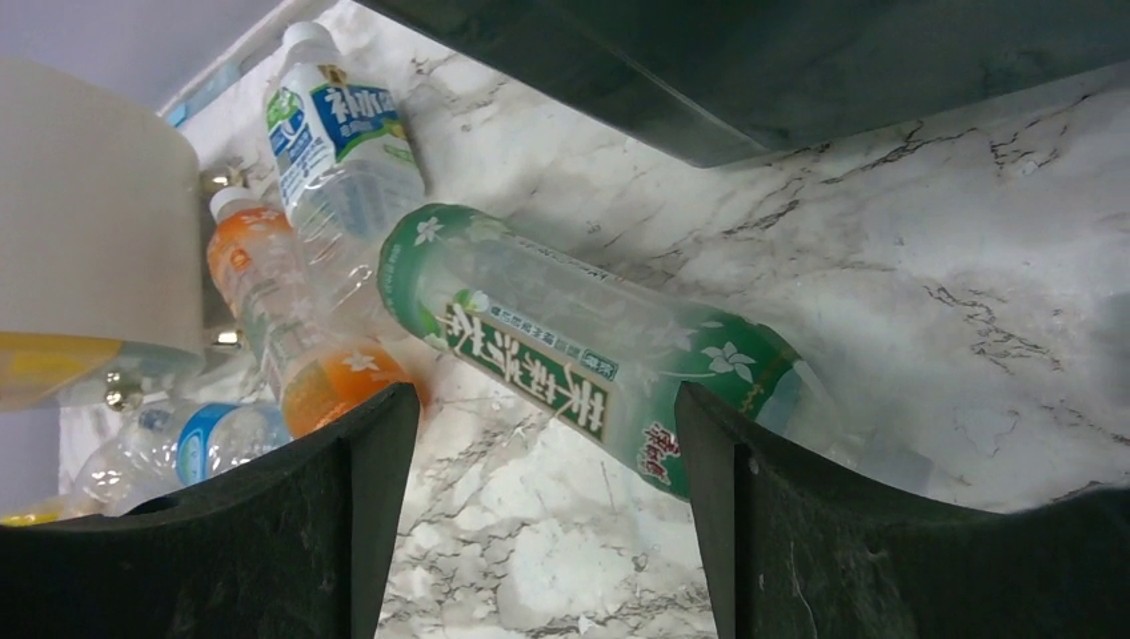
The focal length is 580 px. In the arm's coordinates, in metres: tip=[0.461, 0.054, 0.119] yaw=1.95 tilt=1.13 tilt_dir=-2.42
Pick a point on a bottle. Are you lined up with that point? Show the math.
Bottle: at (351, 183)
Spot straight below the gripper: (620, 395)
Offset right in the image ≈ -0.149 m
Offset up in the image ≈ 0.105 m
Image right, in the arm's axes = (cos(yaw), sin(yaw)) = (cos(1.95), sin(1.95)) = (-0.370, 0.929)
Image up, in the arm's axes = (-sin(yaw), cos(yaw)) = (-0.929, -0.370)
Move = offset right × image right + offset up × image up = -0.149 × (-0.370, 0.929) + 0.105 × (-0.929, -0.370) = (-0.042, -0.177) m
New position = tip + move = (0.461, 0.054) + (-0.042, -0.177) = (0.419, -0.123) m
Length of the move = √((-0.042)² + (-0.177)²) = 0.182 m
Lined up (within 0.02 m)? 0.182 ≥ 0.02, so no
